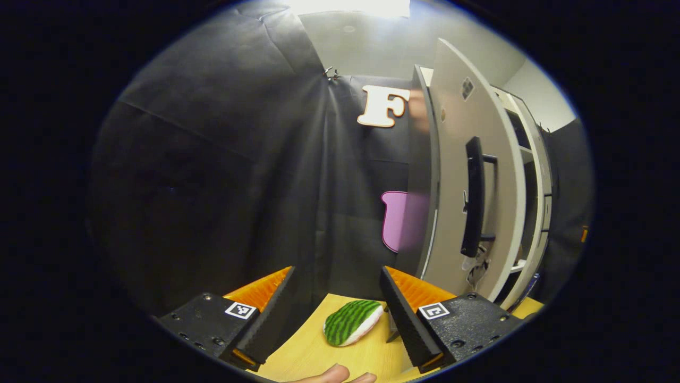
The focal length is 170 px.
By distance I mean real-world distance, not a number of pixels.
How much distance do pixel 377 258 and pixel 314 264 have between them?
26.9 centimetres

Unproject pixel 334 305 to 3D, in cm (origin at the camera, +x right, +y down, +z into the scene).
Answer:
(-2.2, 55.7, 60.3)

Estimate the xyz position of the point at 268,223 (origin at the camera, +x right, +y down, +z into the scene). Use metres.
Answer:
(-0.195, 0.089, 0.425)

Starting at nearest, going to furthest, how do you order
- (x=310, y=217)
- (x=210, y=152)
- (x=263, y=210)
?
(x=210, y=152) → (x=263, y=210) → (x=310, y=217)

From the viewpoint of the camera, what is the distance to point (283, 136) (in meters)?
0.469

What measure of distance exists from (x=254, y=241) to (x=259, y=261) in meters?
0.068

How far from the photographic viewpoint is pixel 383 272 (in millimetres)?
134

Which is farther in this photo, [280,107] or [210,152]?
[280,107]

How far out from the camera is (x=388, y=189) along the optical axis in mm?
680

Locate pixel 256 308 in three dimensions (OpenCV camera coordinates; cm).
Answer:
(-4.5, 7.1, 6.4)

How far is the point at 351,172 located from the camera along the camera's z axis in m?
0.714

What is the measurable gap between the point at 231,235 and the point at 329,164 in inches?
20.23

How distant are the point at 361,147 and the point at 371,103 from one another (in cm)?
27.8

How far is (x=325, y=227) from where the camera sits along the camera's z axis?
67.8cm

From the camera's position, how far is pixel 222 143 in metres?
0.270

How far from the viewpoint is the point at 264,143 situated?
39.6cm

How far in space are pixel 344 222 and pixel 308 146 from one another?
0.379m

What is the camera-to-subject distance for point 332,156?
72.7 cm

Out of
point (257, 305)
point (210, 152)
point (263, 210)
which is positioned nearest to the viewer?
point (257, 305)

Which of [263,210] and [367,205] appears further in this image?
[367,205]

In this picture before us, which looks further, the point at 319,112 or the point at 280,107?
the point at 319,112

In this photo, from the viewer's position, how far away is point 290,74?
0.434 meters

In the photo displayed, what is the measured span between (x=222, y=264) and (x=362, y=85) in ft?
3.336
